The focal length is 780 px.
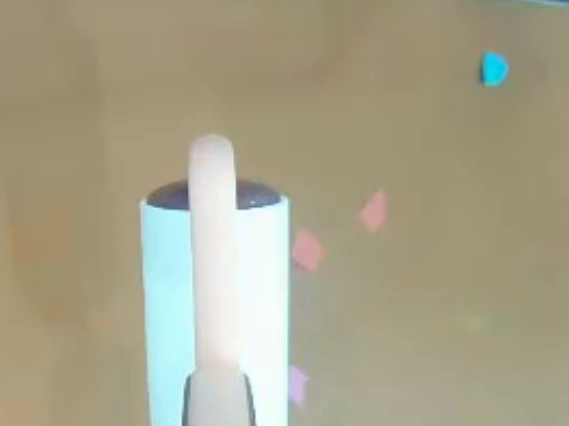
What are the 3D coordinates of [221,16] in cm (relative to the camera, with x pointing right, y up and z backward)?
(-3.0, 9.9, -38.6)

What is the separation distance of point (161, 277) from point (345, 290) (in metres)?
0.25

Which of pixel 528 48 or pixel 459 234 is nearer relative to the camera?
pixel 459 234

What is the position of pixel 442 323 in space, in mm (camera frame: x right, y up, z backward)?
(102, -69, -494)

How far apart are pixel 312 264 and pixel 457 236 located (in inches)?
4.94

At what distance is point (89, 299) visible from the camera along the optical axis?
0.34 m

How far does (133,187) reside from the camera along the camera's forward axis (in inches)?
14.05

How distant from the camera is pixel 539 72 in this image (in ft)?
1.84

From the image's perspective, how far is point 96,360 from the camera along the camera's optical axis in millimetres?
346

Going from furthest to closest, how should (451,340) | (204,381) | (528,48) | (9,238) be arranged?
(528,48), (451,340), (9,238), (204,381)

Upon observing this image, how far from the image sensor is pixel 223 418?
0.511 feet

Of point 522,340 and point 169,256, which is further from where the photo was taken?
point 522,340

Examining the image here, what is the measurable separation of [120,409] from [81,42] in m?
0.17

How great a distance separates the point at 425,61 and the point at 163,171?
7.82 inches

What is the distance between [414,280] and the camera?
0.48 metres

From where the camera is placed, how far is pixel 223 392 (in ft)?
0.54

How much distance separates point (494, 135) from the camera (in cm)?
52.4

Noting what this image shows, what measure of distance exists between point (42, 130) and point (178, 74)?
0.07 meters

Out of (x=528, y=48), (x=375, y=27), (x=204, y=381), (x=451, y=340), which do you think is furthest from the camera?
(x=528, y=48)

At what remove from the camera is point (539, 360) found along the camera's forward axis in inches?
22.43

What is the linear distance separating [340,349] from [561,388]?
25.2 cm

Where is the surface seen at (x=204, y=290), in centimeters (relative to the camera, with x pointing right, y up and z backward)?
(-1.8, -1.8, -18.0)
